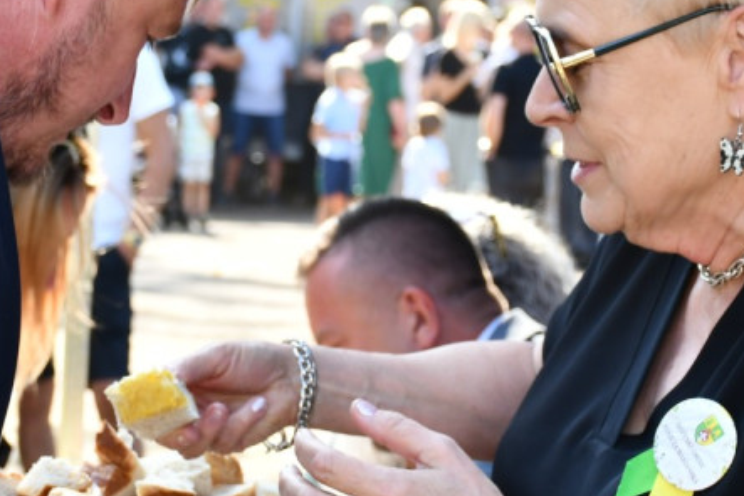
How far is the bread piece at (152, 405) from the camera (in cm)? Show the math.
Opposite edges: (117, 426), (192, 396)
Real size ≈ 11.5 cm
Size in pixels = √((192 - 117)² + (426 - 396)²) = 81 px
Focal length ≈ 1720 px
Depth = focal length · real size / size in pixels = 1720 · 11.5 / 81 = 244.2 cm
